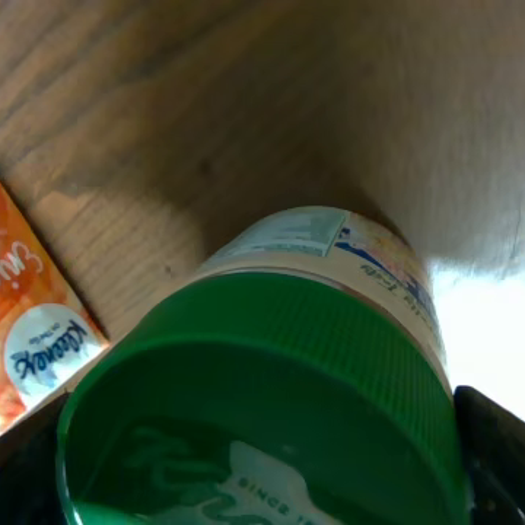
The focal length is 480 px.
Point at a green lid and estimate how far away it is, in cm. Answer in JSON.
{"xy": [261, 358], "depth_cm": 6.3}
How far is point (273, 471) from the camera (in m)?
0.067
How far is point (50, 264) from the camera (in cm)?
16.7
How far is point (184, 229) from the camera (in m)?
0.153
